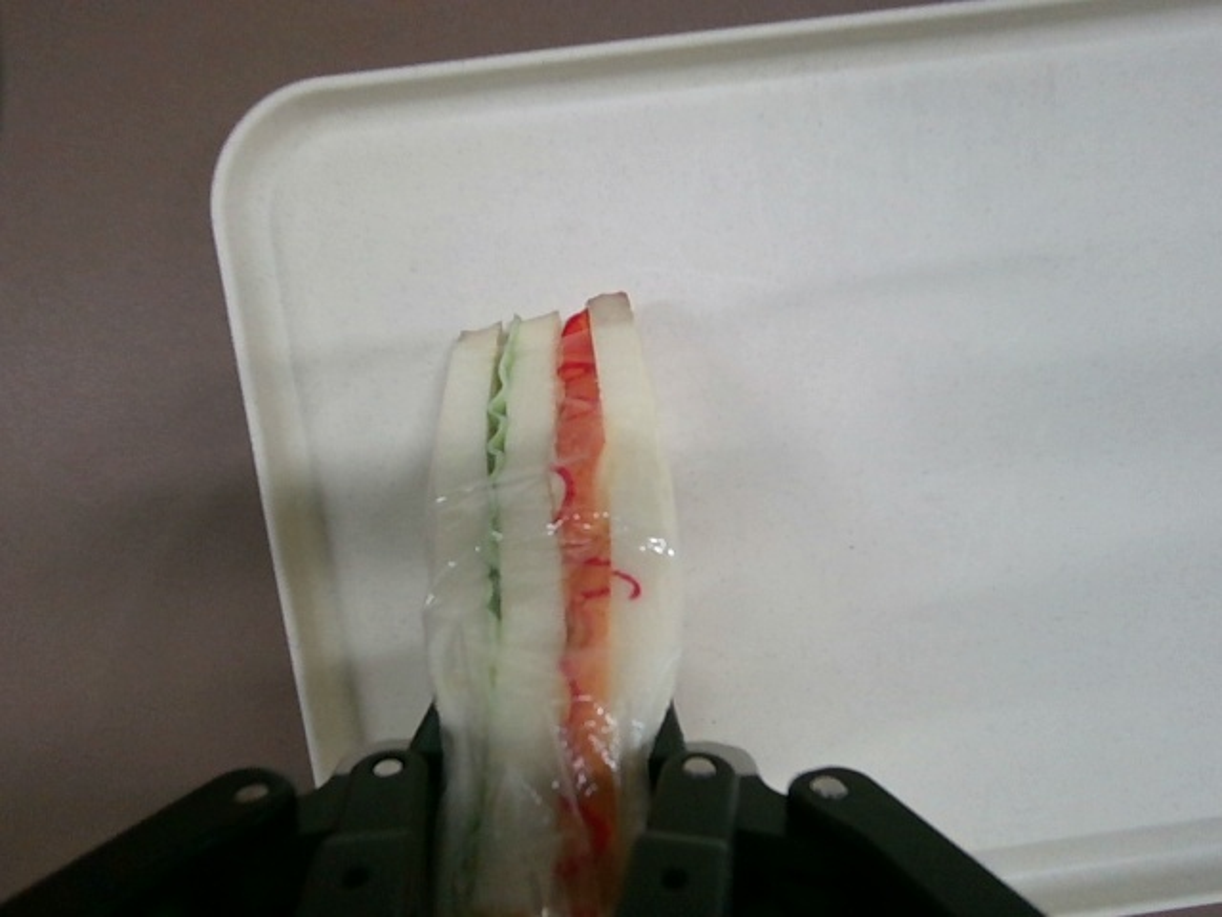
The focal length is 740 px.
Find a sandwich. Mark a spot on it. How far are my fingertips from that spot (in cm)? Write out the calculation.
Where the fingertips would meet: pixel (561, 705), depth ~ 16.3 cm
Sandwich: pixel (556, 575), depth ~ 13.7 cm
Ahead = object depth - fingertip depth = 13.7 - 16.3 = -2.6 cm
Right of the fingertips ~ 0.1 cm
Down from the fingertips ~ -3.3 cm
Total distance = sqrt(ahead**2 + right**2 + down**2) = sqrt((-2.6)**2 + 0.1**2 + (-3.3)**2) = 4.2 cm
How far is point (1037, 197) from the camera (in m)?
0.212
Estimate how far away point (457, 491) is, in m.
0.154
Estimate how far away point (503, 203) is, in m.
0.205
